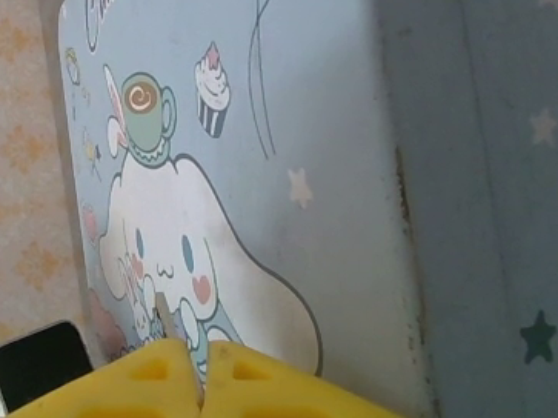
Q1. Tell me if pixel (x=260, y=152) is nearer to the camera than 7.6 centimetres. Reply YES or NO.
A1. NO

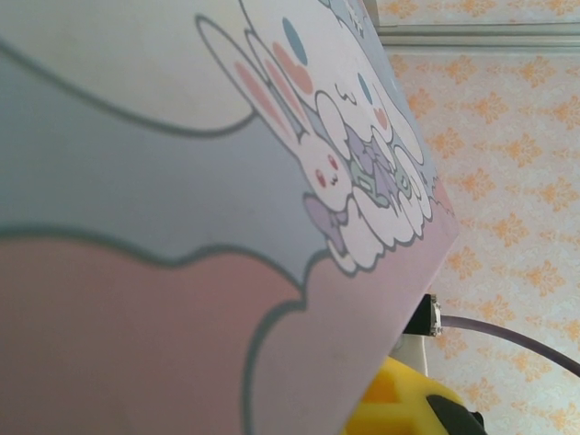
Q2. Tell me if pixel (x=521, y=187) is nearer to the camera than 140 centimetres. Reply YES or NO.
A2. YES

